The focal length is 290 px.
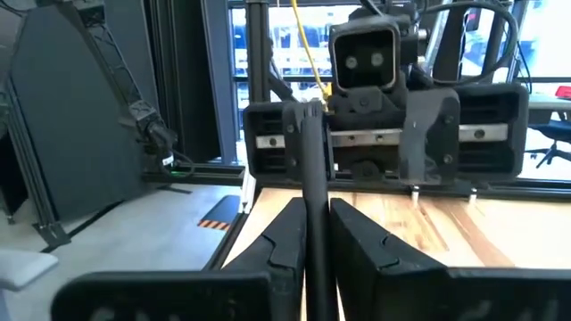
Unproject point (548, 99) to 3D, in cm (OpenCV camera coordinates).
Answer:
(76.8, -18.6, 85.3)

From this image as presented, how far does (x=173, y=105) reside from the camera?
2.559 metres

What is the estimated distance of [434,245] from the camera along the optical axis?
42.6cm

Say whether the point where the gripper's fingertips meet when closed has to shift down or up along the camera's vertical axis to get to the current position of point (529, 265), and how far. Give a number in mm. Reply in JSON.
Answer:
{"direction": "down", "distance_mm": 121}

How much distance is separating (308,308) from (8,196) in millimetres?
2822

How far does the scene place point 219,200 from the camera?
8.139 feet

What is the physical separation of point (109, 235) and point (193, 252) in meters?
0.660

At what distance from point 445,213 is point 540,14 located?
11.945 feet

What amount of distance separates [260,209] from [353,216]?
1.504ft

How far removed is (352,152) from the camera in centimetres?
18.4

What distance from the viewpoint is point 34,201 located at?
6.117 ft

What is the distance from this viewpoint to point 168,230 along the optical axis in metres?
2.026

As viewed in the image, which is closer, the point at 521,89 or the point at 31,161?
the point at 521,89

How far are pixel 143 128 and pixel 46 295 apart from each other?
4.856 ft

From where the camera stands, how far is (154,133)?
609mm

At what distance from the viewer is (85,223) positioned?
211.9 centimetres

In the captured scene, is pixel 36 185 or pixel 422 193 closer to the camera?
pixel 422 193

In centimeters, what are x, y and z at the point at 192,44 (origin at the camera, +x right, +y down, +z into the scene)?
(-86.2, -102.9, 251.3)

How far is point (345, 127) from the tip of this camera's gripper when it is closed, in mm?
86

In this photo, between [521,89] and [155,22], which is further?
[155,22]

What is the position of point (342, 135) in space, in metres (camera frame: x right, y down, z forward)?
(0.033, -0.017, 0.183)

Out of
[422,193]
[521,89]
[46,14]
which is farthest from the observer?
[46,14]

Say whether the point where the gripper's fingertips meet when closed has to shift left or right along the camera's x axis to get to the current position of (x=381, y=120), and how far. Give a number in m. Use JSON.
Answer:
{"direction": "right", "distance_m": 0.045}

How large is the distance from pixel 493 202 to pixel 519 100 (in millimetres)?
488

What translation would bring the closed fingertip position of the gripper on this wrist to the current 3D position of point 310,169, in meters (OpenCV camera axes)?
(-0.003, -0.015, 0.001)

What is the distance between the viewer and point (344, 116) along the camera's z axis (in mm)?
181

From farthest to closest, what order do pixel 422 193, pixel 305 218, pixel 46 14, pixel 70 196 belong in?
1. pixel 70 196
2. pixel 46 14
3. pixel 422 193
4. pixel 305 218
